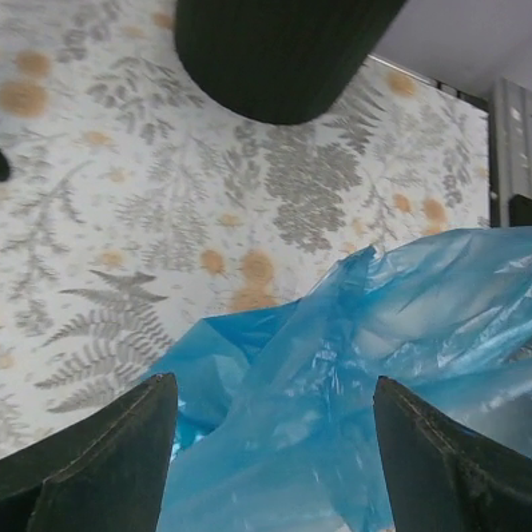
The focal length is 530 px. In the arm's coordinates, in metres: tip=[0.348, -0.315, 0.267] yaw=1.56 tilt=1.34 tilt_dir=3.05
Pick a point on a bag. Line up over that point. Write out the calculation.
Bag: at (499, 324)
Spot straight below the gripper: (163, 498)
Gap right in the picture ≈ 0.088 m
Gap up in the picture ≈ 0.035 m
Picture right, in the arm's axes = (cos(yaw), sin(yaw)) = (cos(1.56), sin(1.56)) = (0.011, 1.000)
Picture up, in the arm's axes = (-sin(yaw), cos(yaw)) = (-1.000, 0.011)
Move = gap right * picture right + gap up * picture up = 0.088 * (0.011, 1.000) + 0.035 * (-1.000, 0.011) = (-0.034, 0.088) m
New position = tip + move = (0.348, -0.315) + (-0.034, 0.088) = (0.314, -0.227) m
Length of the move = sqrt((-0.034)^2 + 0.088^2) = 0.094 m
Lined up already (within 0.02 m)? 0.094 >= 0.02, so no
